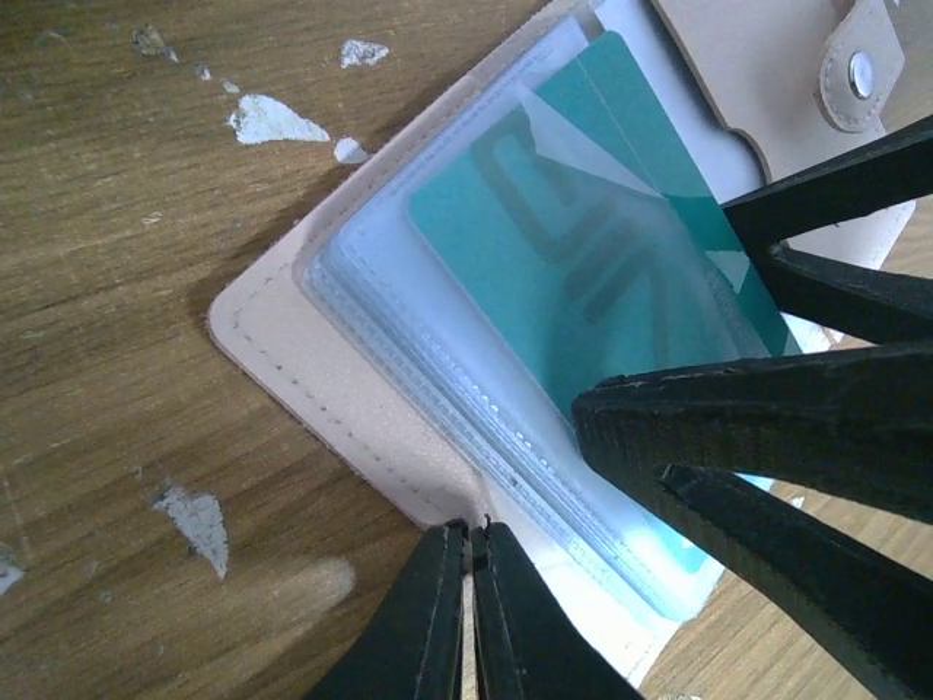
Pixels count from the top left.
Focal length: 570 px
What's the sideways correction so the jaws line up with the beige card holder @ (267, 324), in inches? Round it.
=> Looks like 1 in left.
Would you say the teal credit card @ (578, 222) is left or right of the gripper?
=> My answer: right.
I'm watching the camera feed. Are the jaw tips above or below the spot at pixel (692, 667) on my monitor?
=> The jaw tips appear above the spot at pixel (692, 667) in the picture.
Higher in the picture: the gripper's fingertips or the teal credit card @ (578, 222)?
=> In the picture, the teal credit card @ (578, 222) appears higher than the gripper's fingertips.
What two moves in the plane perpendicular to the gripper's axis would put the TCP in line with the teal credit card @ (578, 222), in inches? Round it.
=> The gripper should go 1 in right and 2 in up.
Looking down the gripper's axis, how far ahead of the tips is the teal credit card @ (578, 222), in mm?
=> Roughly 25 mm ahead of the tips.
